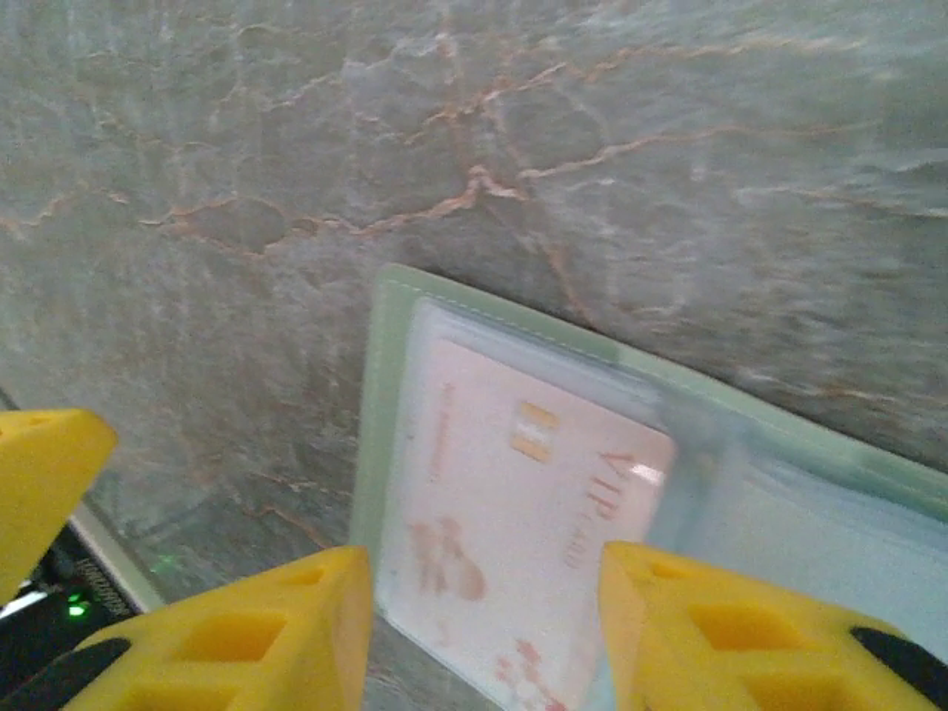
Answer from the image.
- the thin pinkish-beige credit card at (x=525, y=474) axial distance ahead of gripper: 0.029 m.
